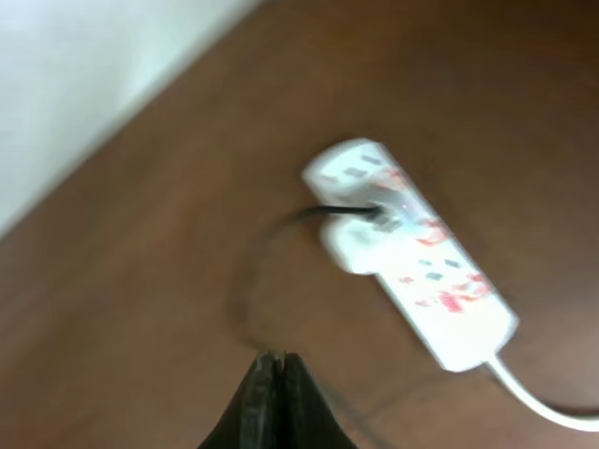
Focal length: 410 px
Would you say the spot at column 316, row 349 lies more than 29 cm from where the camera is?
Yes.
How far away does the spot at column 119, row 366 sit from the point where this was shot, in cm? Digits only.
42.9
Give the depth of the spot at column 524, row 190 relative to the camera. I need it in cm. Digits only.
34.4
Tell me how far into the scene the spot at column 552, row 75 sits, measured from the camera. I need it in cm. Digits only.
34.8
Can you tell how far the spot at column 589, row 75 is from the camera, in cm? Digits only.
34.0
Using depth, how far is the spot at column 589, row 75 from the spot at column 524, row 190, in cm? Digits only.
10.7
